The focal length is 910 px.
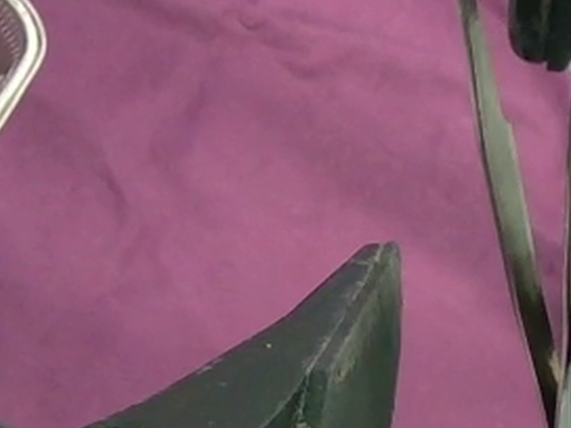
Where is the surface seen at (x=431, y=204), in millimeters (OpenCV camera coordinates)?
(93, -6, 571)

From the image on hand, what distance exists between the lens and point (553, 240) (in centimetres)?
63.3

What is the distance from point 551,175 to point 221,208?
1.023ft

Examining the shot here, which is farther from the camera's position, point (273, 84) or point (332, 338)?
point (273, 84)

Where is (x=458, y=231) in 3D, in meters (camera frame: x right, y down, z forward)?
(0.111, 0.012, 0.578)

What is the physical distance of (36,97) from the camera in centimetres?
43.3

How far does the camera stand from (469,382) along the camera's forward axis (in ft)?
1.70

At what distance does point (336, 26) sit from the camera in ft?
1.94

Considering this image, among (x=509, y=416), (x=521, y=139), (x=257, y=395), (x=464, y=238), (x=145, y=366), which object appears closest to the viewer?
(x=257, y=395)

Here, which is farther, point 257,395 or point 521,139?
point 521,139

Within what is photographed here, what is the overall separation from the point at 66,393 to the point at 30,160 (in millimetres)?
102

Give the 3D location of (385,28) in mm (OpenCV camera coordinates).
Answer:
(70, -129, 628)

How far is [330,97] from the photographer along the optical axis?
0.56 meters

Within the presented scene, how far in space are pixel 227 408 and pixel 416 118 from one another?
0.54m

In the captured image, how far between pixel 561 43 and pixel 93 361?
0.33 metres

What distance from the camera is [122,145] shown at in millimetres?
449

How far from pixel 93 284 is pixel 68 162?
0.188 feet

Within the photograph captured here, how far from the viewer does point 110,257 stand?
41.9 centimetres

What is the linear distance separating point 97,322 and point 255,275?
8.6cm

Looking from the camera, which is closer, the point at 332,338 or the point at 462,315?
the point at 332,338

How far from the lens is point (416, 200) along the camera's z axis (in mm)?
565

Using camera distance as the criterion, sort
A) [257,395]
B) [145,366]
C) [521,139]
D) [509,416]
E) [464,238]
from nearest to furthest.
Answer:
[257,395], [145,366], [509,416], [464,238], [521,139]

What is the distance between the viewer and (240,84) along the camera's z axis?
51.4 cm
